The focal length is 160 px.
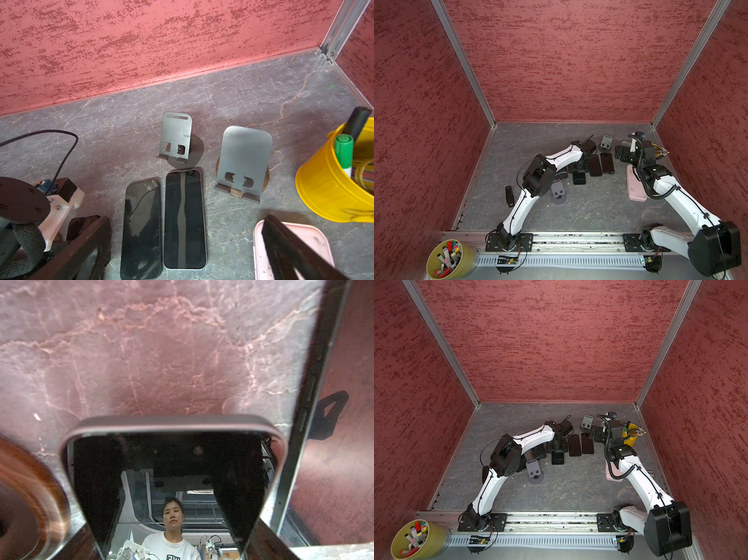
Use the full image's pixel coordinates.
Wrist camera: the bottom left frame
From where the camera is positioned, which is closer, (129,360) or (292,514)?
(129,360)

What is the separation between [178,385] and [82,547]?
0.249 feet

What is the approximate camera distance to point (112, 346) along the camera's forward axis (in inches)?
2.50

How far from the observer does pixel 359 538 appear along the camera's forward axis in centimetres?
11.5

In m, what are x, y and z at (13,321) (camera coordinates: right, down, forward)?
(-0.069, -0.036, 0.056)

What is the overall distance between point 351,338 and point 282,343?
0.024 metres

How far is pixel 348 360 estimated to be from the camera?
7.1 centimetres

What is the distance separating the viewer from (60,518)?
0.278 feet

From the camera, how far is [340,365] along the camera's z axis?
0.071 m

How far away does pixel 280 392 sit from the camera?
8.0 centimetres

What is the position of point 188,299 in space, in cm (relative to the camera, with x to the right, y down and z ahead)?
(0.0, -4.4, 6.2)

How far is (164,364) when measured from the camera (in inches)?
2.70

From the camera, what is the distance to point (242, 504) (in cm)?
6.4

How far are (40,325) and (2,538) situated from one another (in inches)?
4.26

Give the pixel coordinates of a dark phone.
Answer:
[174, 473]

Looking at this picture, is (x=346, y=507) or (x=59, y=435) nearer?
(x=59, y=435)

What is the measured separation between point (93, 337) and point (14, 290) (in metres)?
0.031

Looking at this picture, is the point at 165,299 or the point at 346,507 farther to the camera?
the point at 346,507
